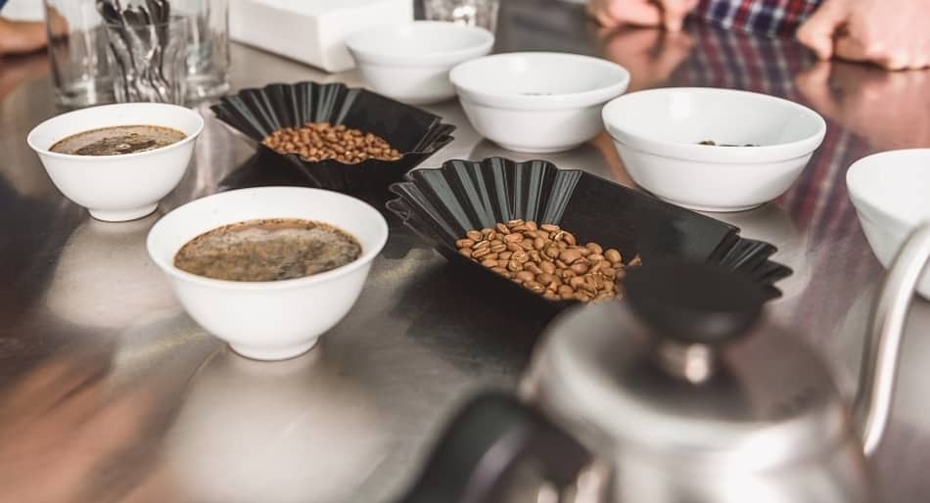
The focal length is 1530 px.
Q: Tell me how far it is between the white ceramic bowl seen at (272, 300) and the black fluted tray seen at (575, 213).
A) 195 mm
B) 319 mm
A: A
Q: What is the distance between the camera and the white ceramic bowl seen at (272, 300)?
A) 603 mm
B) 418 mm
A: A
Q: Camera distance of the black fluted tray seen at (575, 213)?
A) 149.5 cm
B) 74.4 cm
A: B
